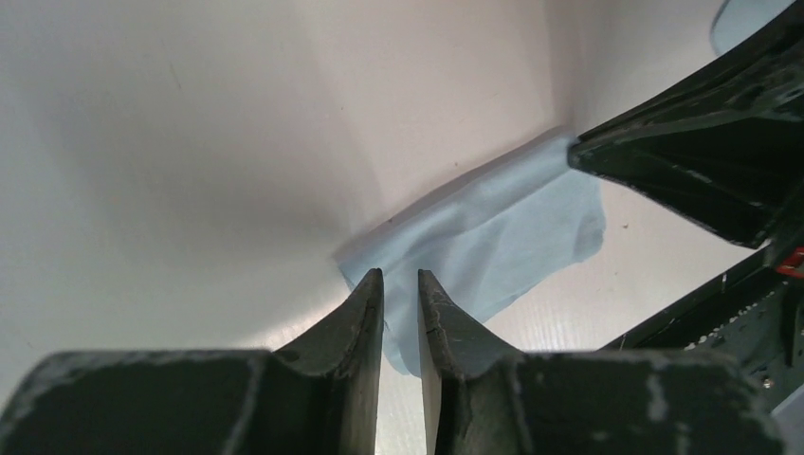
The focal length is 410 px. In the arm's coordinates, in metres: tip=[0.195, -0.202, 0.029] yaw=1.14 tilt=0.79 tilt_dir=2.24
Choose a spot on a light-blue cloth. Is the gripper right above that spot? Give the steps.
Light-blue cloth: pixel (509, 223)
Where the gripper would land: (378, 263)
Error right in the picture ≈ 0.065 m
Error up in the picture ≈ 0.012 m
Picture right, in the arm's axes = (cos(yaw), sin(yaw)) = (cos(1.14), sin(1.14)) = (0.418, 0.909)
Picture up, in the arm's axes = (-sin(yaw), cos(yaw)) = (-0.909, 0.418)
Move = error right * picture right + error up * picture up = 0.065 * (0.418, 0.909) + 0.012 * (-0.909, 0.418) = (0.016, 0.064) m
Goal = tip + move = (0.195, -0.202) + (0.016, 0.064) = (0.211, -0.138) m
Length of the move = sqrt(0.016^2 + 0.064^2) = 0.066 m
Lined up (within 0.02 m)? 0.066 >= 0.02, so no
